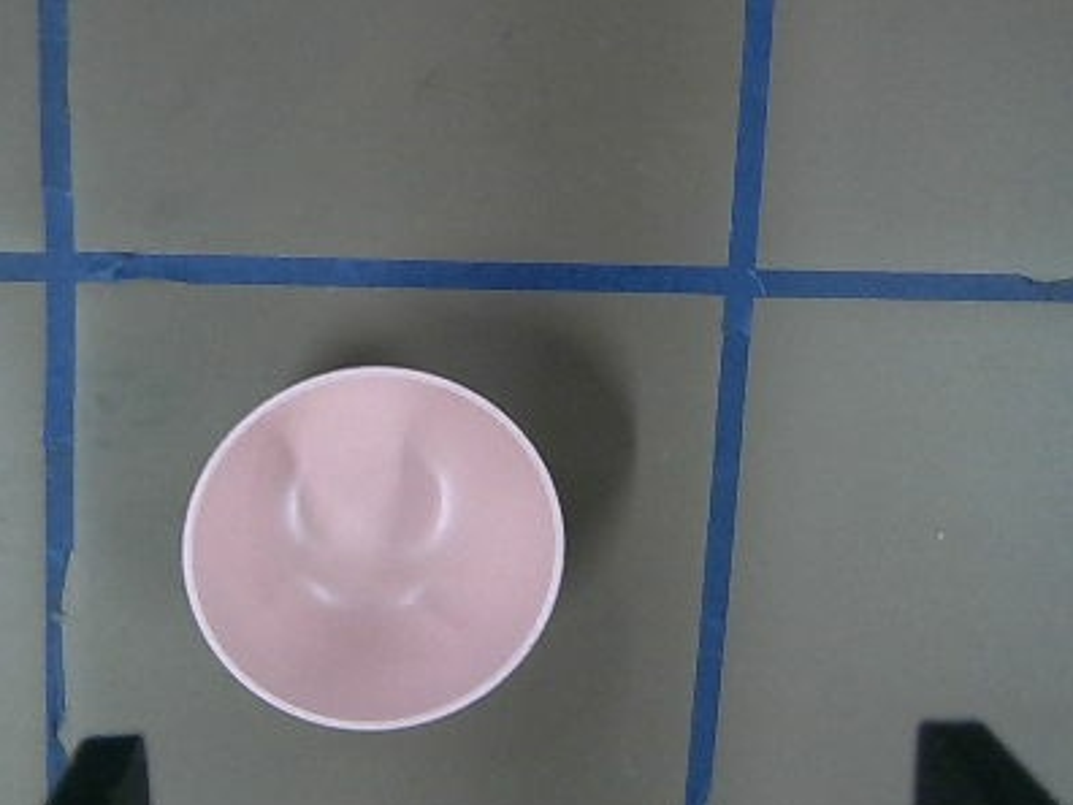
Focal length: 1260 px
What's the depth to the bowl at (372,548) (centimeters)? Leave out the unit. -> 43.8
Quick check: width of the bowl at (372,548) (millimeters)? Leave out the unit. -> 118
